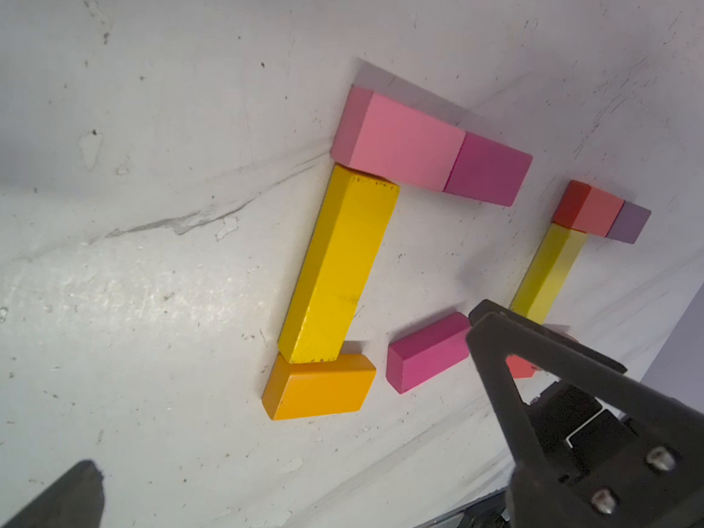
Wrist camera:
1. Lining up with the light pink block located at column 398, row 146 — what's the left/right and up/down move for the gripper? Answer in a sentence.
Before approaching the light pink block located at column 398, row 146, the arm must first move 4 cm right and 5 cm up.
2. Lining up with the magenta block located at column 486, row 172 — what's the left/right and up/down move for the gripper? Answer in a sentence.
Before approaching the magenta block located at column 486, row 172, the arm must first move 9 cm right and 3 cm up.
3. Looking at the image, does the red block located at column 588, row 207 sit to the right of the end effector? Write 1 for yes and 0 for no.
1
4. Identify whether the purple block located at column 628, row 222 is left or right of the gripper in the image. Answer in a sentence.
To line up with the purple block located at column 628, row 222, the gripper must shift right.
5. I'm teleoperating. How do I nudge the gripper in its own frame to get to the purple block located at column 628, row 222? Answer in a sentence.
The TCP reaches the purple block located at column 628, row 222 after a tool-frame translation of 25 cm right, 4 cm down and 24 cm forward.
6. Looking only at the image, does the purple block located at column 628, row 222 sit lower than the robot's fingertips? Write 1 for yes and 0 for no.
0.
